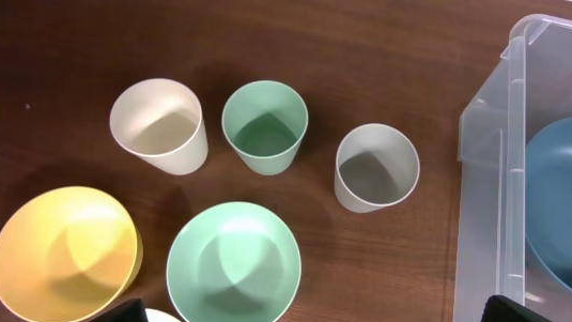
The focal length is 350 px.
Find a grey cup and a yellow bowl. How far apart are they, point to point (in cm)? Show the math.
Grey cup: pixel (375, 166), depth ≈ 38.4 cm
Yellow bowl: pixel (63, 254), depth ≈ 34.3 cm
Gap across the image ≈ 33.0 cm
Depth gap = 38.4 − 34.3 = 4.1 cm
Distance = √(gap across the image² + depth gap²) = √(33.0² + 4.1²) = 33.3 cm
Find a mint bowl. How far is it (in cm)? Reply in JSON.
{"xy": [233, 266], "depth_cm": 35.6}
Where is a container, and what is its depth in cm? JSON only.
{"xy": [479, 214], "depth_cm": 34.0}
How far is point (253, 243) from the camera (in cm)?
36.3
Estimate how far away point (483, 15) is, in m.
0.48
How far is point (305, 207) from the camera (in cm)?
38.3
